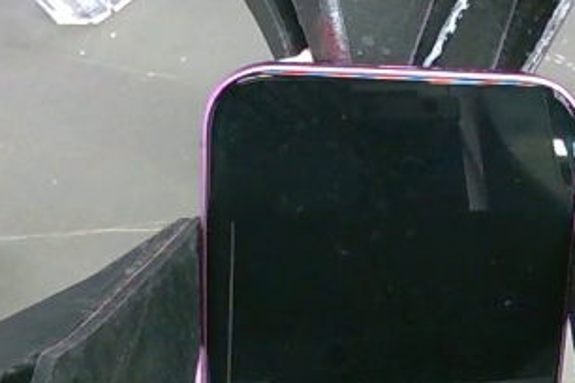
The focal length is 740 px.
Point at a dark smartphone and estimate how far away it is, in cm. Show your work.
Pixel: (391, 209)
Edge pixels: (206, 328), (565, 337)
Apparent span = √((565 - 206)² + (337 - 328)²) = 359 px
Actual span ≈ 6.7 cm
Distance from the camera = focal length × actual span / apparent span = 740 × 6.7 / 359 = 13.8 cm
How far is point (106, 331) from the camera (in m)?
0.093
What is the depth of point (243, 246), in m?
0.131
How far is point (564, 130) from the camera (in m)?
0.133
